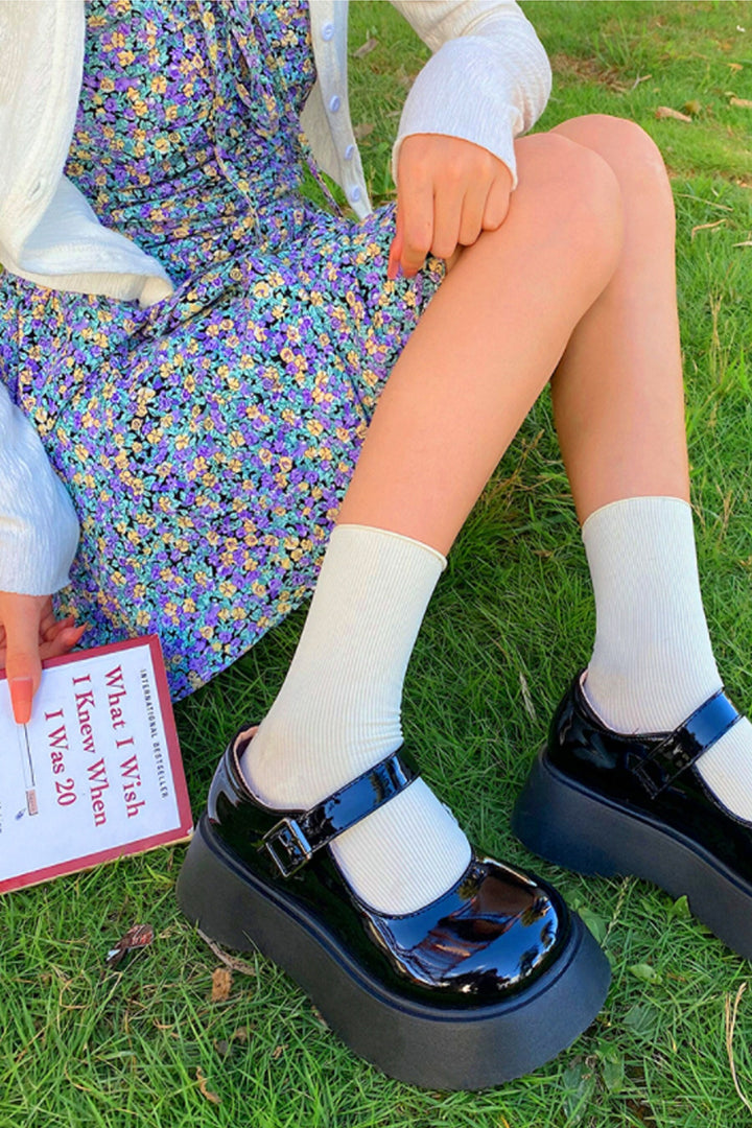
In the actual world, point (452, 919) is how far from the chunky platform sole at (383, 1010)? 2.4 inches
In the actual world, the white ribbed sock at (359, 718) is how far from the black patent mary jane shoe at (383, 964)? 5.3 inches
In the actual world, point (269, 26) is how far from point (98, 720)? 18.0 inches
